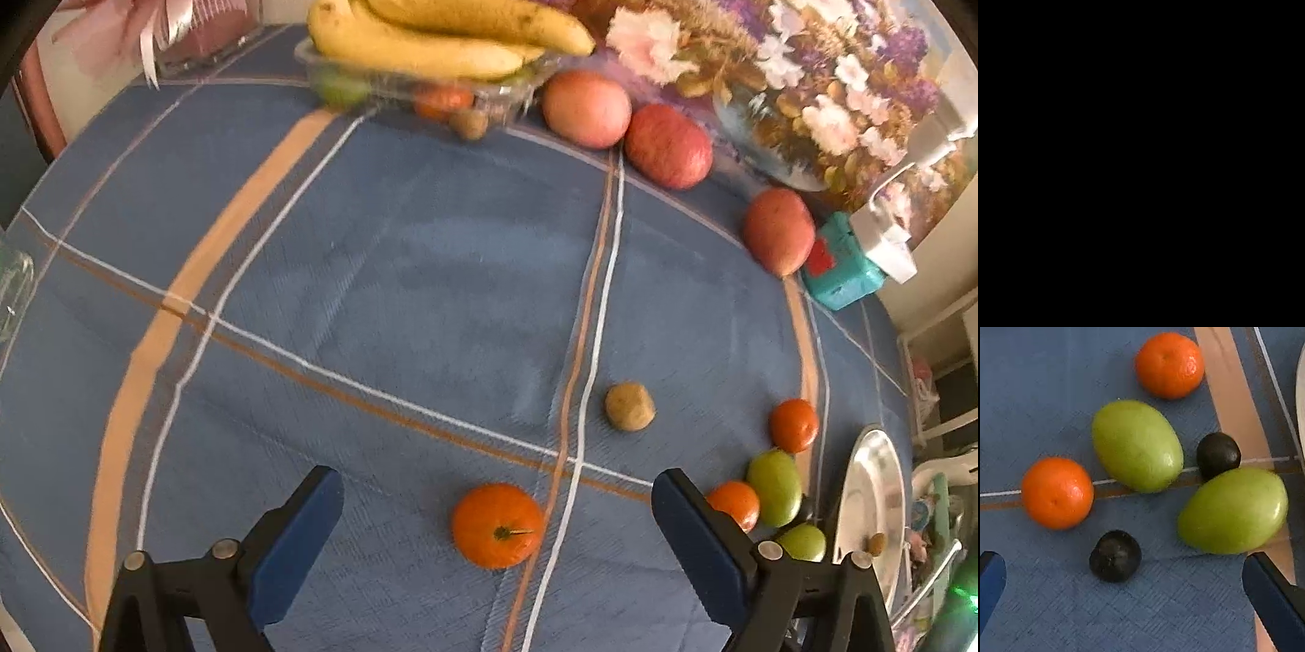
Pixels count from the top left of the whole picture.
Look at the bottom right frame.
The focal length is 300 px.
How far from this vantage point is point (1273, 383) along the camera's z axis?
0.563 ft

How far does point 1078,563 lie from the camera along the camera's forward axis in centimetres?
15.1

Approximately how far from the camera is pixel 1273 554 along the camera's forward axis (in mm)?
145

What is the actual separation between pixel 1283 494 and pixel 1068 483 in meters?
0.10

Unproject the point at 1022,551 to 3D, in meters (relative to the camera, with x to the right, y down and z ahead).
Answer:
(-0.067, 0.036, 0.155)

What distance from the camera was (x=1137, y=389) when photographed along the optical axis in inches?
6.97

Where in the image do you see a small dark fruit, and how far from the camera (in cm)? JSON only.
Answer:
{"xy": [1114, 555], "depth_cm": 13.4}

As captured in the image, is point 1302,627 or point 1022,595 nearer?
point 1302,627

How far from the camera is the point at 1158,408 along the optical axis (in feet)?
0.57

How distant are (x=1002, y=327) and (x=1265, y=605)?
0.27m

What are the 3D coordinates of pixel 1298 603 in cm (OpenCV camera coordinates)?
(4.7, 3.4, 7.5)

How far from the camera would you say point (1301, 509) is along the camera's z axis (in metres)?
0.15

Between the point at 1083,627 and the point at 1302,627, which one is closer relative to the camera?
the point at 1302,627

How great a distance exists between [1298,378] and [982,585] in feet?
0.57

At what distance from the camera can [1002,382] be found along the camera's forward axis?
190 mm

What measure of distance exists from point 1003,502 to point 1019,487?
14 mm

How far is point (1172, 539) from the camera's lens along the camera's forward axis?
15.2 cm

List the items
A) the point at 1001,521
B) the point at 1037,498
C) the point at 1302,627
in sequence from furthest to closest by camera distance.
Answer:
1. the point at 1001,521
2. the point at 1037,498
3. the point at 1302,627
